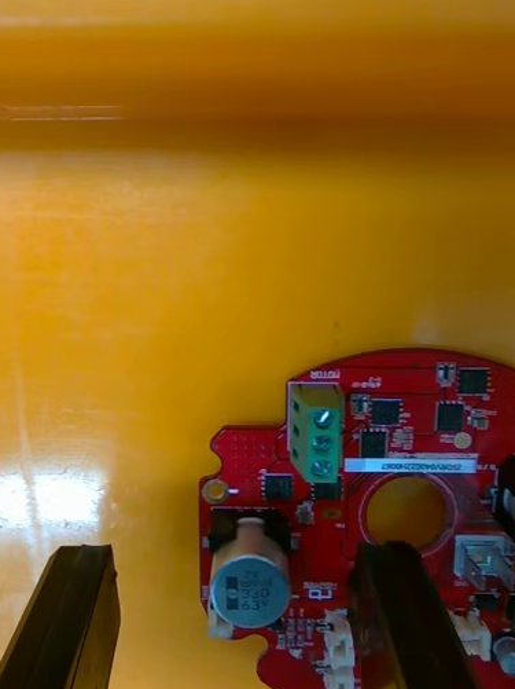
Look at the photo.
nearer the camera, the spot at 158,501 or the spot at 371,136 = the spot at 371,136
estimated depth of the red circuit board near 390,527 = 12.6 cm
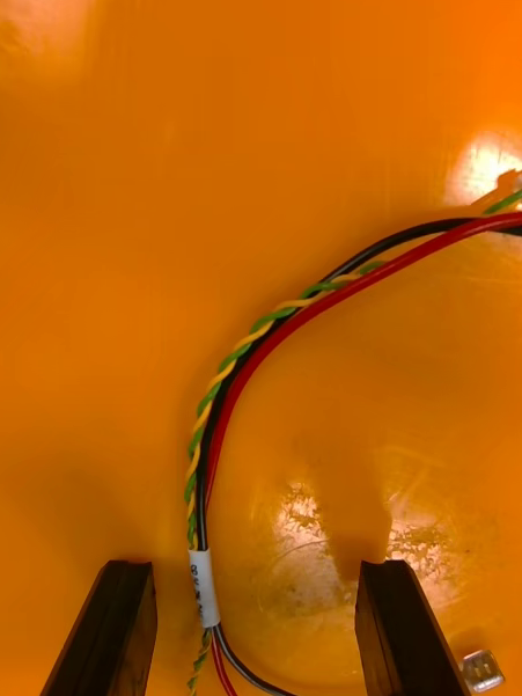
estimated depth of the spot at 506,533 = 10.4 cm
